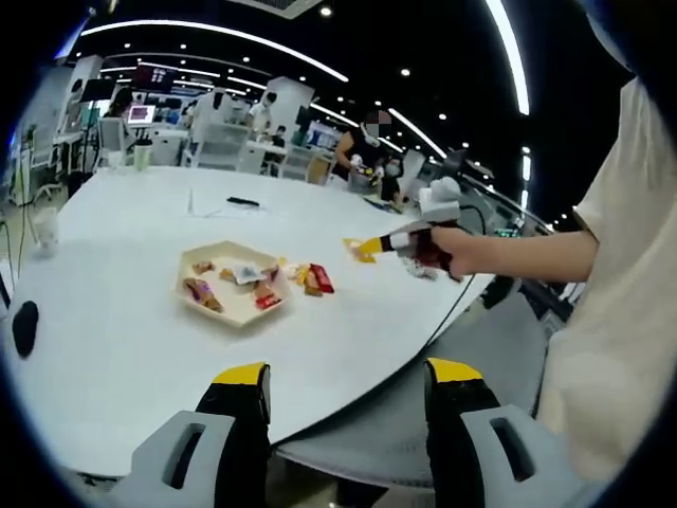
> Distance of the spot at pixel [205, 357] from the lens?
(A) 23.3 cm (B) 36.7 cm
(A) 23.3 cm
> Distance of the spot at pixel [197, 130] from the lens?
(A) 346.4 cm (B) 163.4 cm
(B) 163.4 cm
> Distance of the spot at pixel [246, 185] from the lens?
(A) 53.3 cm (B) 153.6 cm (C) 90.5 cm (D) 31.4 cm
(C) 90.5 cm
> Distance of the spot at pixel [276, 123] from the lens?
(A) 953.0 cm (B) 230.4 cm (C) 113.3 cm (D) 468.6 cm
(D) 468.6 cm
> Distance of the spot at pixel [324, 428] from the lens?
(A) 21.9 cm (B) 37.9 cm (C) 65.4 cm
(A) 21.9 cm
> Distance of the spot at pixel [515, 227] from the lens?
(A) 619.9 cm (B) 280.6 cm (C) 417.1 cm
(C) 417.1 cm
